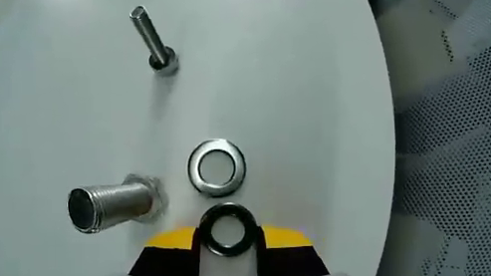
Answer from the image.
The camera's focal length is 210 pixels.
Q: The small washer at x=223, y=145: how wide? Reply in plain English.
A: I'd put it at 3.6 centimeters.
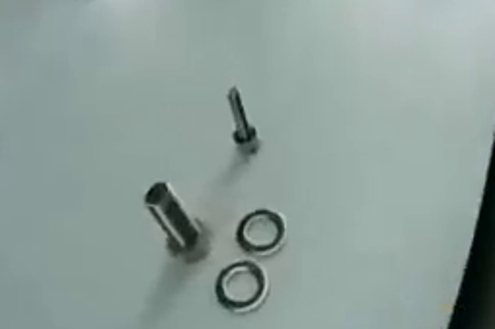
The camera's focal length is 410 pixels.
Q: The washer at x=244, y=269: how wide? Reply in plain English.
A: I'd put it at 3.5 centimeters.
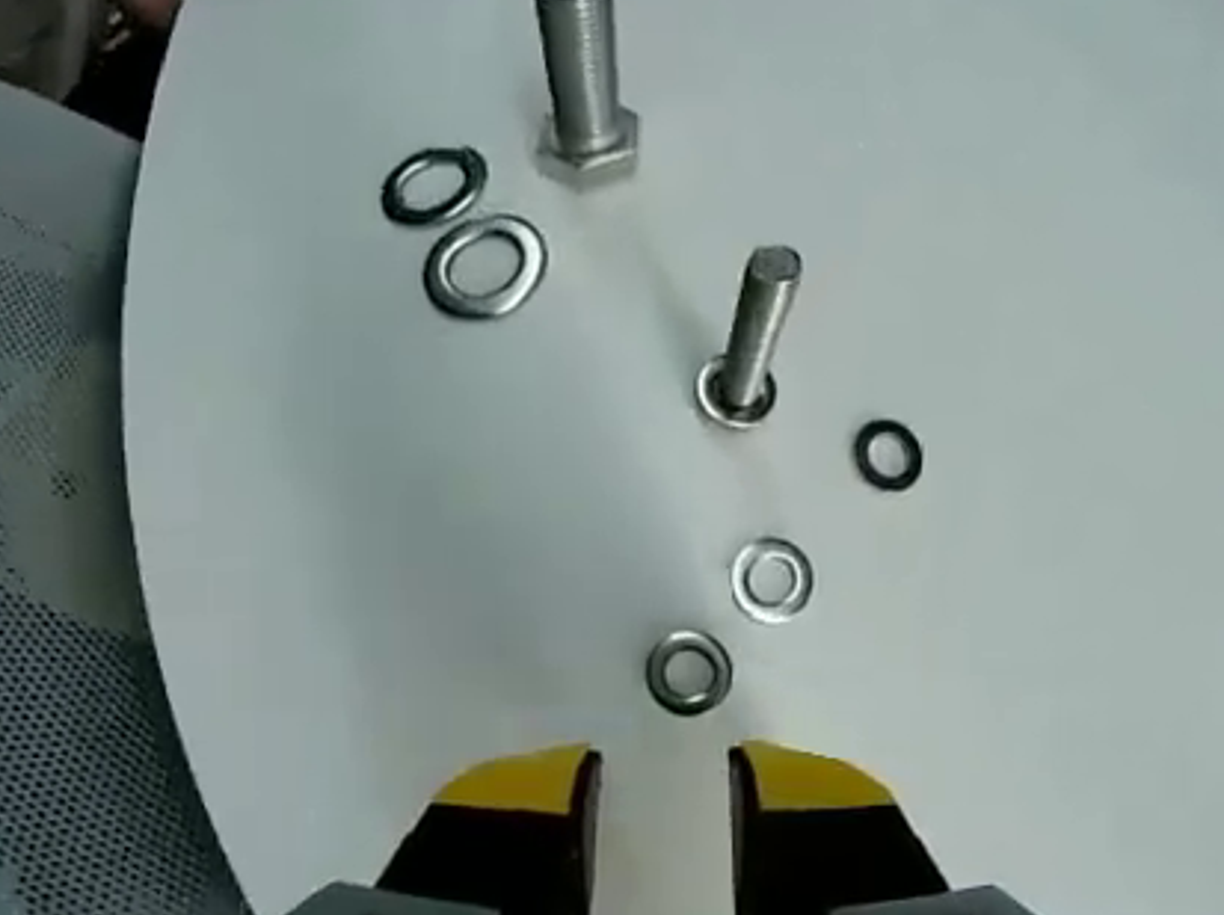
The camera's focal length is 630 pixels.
Q: The small silver washer at x=772, y=549: how wide? Reply in plain English.
A: I'd put it at 1.9 centimeters.
